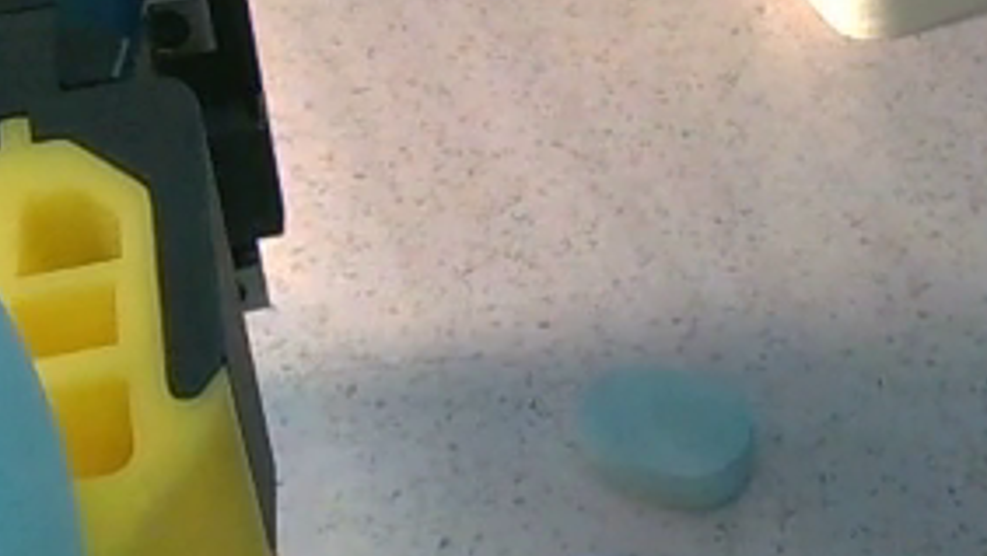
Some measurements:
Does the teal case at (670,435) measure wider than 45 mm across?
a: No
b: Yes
b
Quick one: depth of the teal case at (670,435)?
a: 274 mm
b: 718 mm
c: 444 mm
c
